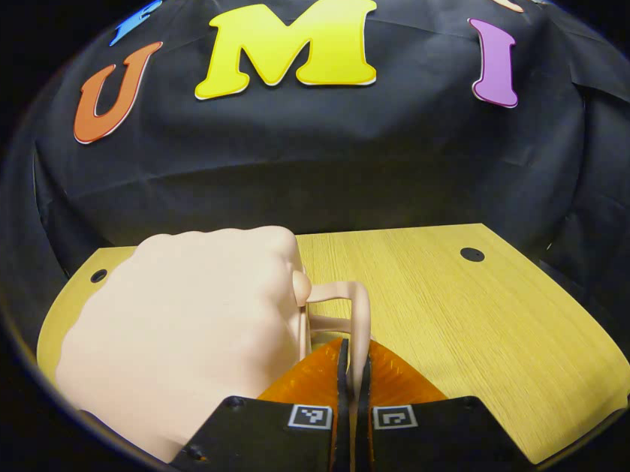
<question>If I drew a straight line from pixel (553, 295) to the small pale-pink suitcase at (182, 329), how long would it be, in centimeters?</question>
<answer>51.7 cm</answer>
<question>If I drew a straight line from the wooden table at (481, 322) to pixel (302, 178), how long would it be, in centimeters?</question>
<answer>40.3 cm</answer>
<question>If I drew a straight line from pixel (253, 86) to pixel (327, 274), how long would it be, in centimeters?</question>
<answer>39.7 cm</answer>
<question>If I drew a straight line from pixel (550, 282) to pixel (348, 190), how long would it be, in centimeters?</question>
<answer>46.1 cm</answer>
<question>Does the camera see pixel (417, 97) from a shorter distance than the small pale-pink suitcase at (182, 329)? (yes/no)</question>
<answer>no</answer>
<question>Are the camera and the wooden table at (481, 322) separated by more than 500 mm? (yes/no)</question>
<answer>no</answer>
